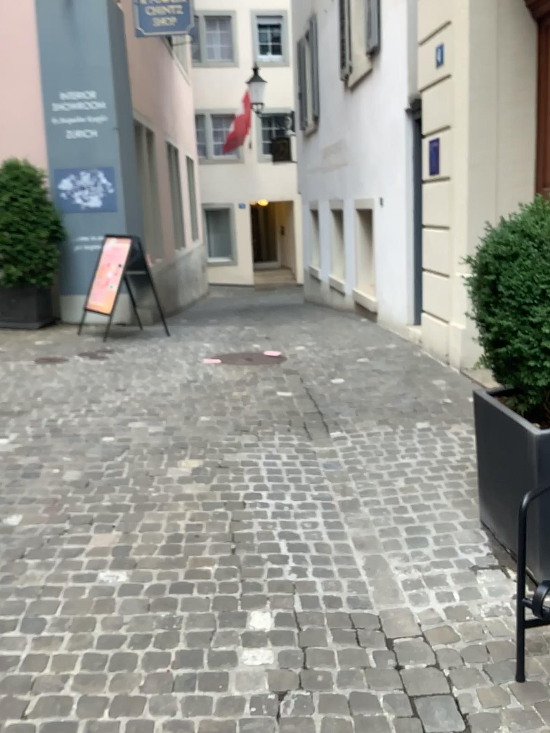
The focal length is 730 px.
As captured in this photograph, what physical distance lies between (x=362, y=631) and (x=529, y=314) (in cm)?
124

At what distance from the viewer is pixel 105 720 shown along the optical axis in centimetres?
213

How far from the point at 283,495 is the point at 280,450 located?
1.87 ft

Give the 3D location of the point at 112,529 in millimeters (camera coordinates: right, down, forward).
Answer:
(-702, 705, 3225)

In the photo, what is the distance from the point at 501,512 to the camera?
2.86 m

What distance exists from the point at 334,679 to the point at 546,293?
4.72 ft

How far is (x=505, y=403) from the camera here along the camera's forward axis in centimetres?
288

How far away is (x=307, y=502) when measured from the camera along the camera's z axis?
350 centimetres

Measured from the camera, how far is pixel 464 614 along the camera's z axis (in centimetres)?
260

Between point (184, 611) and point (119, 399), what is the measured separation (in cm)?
259

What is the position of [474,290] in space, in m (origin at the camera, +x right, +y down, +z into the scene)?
(0.76, -0.29, 2.76)

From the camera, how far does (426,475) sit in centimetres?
373

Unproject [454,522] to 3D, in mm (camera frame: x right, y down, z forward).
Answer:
(783, 681, 3221)

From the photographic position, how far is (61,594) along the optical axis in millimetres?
2735

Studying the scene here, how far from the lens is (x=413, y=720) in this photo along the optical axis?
214 cm

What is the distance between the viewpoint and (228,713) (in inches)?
84.7
